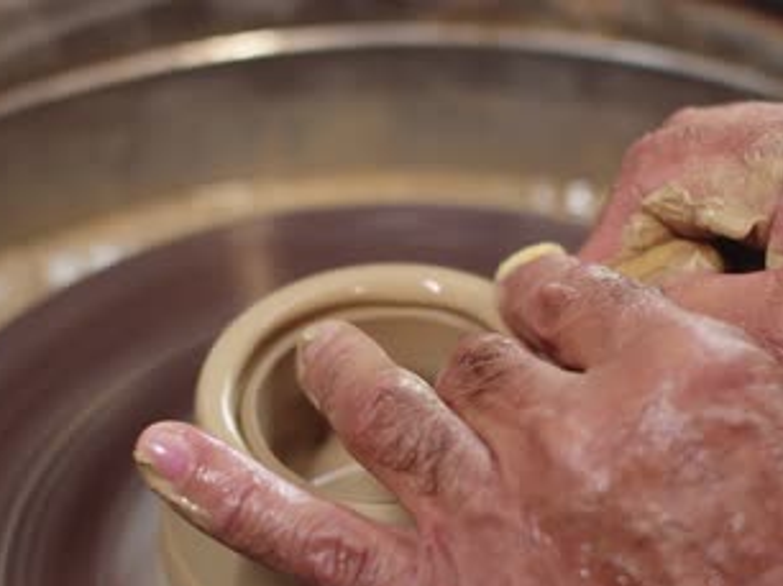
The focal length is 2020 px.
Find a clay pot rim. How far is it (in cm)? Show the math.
Pixel: (316, 308)
Endpoints: (195, 397), (482, 277)
Size in pixels = √((482 − 195)² + (397 − 277)²) = 311 px
Actual size ≈ 9.7 cm
Distance = focal length × actual size / size in pixels = 2020 × 9.7 / 311 = 63.0 cm
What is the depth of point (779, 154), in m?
0.60
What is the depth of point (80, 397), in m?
0.70
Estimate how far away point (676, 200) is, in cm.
61.3
